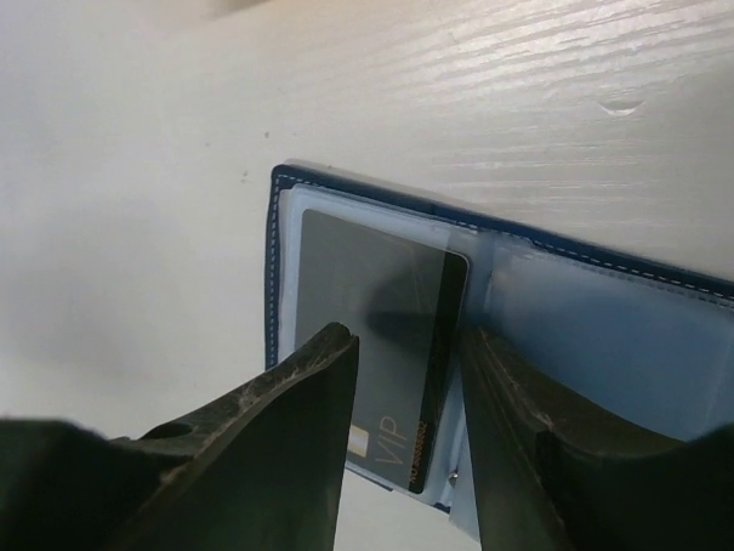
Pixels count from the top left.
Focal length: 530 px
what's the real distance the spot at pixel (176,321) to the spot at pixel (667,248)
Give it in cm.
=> 19.0 centimeters
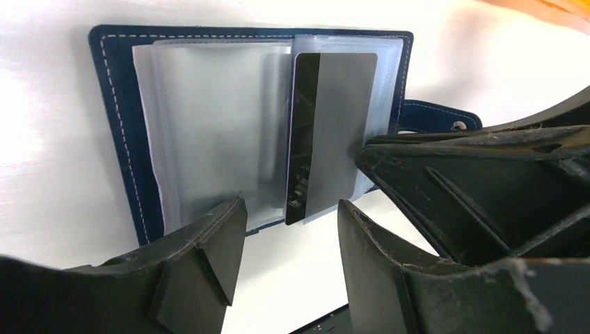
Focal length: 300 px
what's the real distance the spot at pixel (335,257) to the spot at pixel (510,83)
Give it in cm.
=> 22.7 centimeters
